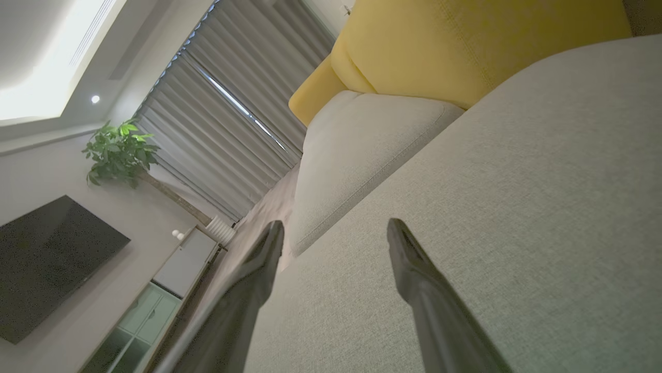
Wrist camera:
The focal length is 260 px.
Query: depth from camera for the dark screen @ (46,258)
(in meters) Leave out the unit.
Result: 1.88
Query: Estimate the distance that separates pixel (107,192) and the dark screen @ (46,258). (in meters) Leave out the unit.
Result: 1.07
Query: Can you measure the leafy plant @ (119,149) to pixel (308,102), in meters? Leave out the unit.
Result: 2.12
